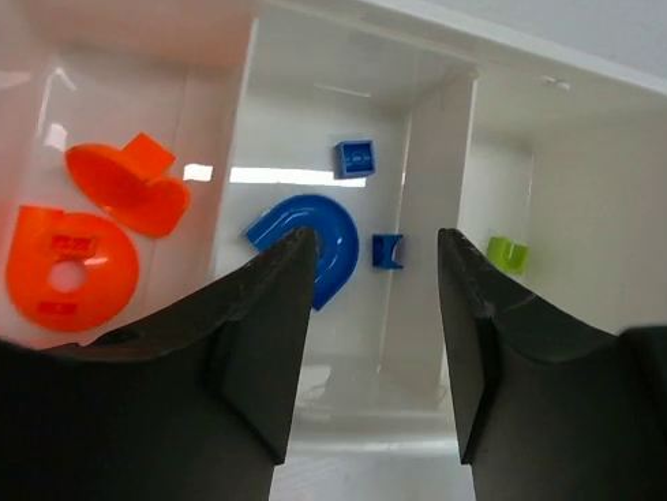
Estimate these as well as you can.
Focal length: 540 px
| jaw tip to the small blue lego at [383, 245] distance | 0.097 m. |
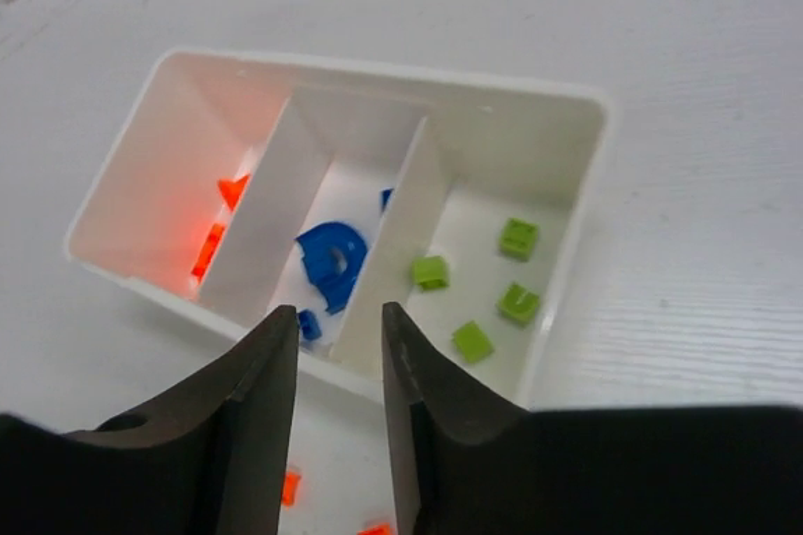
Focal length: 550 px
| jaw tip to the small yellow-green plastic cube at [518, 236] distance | 0.165 m. |
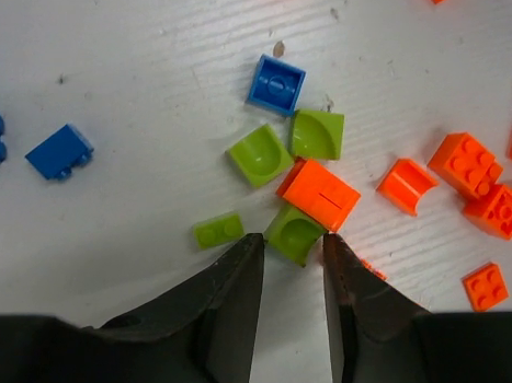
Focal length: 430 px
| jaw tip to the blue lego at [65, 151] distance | 0.079 m. |
